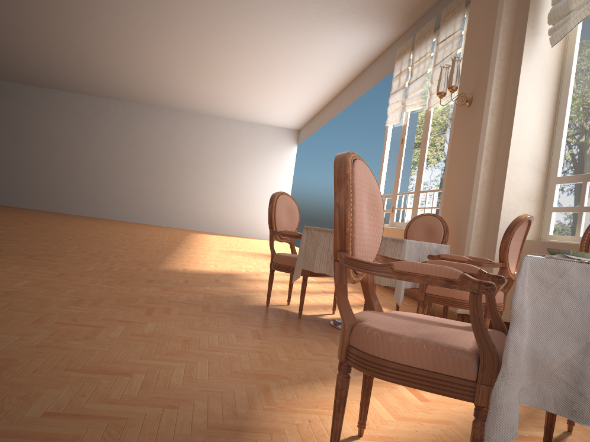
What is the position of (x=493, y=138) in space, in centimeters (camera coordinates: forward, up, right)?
(430, 67, 162)

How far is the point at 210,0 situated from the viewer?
27.4 ft

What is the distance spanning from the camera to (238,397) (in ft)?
6.49

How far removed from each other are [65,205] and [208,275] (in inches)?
533

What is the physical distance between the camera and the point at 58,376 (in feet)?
6.38

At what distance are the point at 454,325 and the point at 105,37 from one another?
36.6 feet

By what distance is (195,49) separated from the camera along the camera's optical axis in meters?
11.0

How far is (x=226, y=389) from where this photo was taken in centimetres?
205

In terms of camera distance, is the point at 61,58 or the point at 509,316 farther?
the point at 61,58

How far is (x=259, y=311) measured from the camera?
12.8 feet

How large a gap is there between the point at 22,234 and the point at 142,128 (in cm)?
1082

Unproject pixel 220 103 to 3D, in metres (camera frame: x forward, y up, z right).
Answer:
(15.99, 3.56, -2.26)

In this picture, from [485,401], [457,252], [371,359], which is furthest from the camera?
[457,252]

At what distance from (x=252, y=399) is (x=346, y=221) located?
35.0 inches

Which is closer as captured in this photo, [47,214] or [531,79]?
[531,79]

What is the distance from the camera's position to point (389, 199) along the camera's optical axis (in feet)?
25.8

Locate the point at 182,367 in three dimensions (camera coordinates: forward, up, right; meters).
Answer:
(2.25, -0.63, -0.48)

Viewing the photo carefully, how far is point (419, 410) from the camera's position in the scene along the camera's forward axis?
211cm

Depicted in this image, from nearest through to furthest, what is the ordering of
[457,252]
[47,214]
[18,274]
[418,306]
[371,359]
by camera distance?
[371,359] → [418,306] → [18,274] → [457,252] → [47,214]

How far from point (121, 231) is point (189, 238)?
1661 mm

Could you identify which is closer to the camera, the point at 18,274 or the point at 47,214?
the point at 18,274

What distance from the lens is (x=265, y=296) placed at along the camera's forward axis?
4.72 meters

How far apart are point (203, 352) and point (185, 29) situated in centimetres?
858
